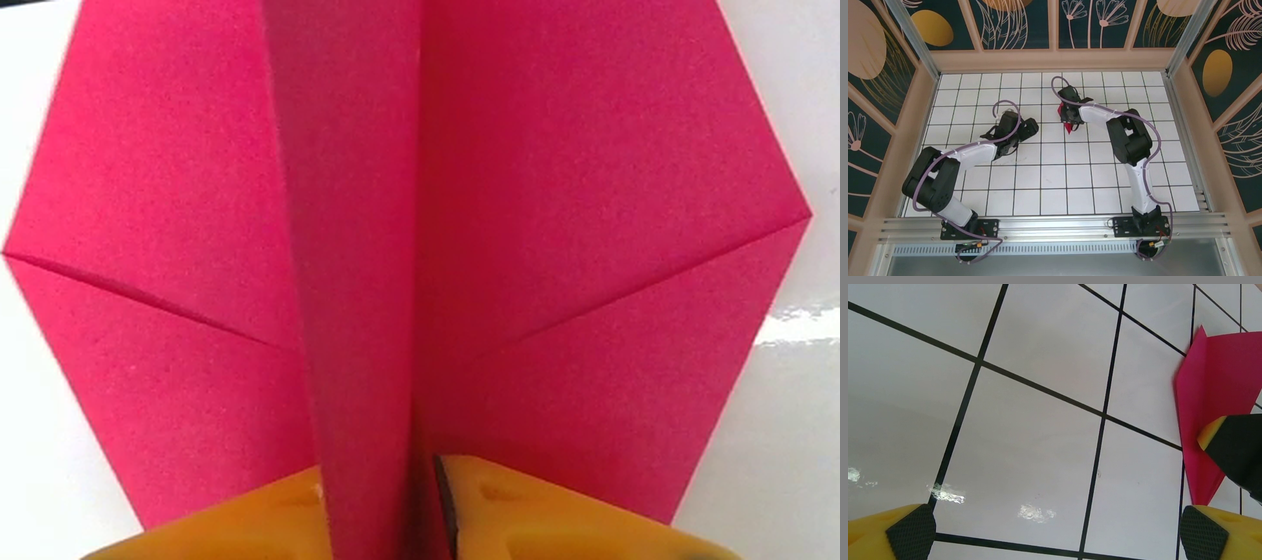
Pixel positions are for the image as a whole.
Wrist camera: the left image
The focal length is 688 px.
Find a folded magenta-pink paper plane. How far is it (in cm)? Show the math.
Pixel: (561, 164)
Edge pixels: (55, 96), (762, 320)
Size in the image = √((762 − 55)² + (320 − 96)²) = 742 px
Actual size ≈ 10.1 cm
Distance = focal length × actual size ÷ size in the image = 688 × 10.1 ÷ 742 = 9.4 cm
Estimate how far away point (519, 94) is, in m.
0.089
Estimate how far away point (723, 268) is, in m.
0.086
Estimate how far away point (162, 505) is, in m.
0.095
